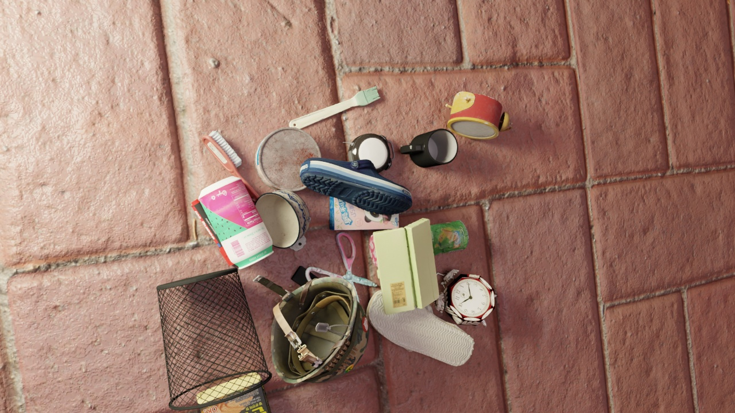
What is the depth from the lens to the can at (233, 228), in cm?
101.1
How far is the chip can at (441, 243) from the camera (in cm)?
117.4
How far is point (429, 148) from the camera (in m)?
1.134
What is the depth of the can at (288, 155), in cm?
107.8
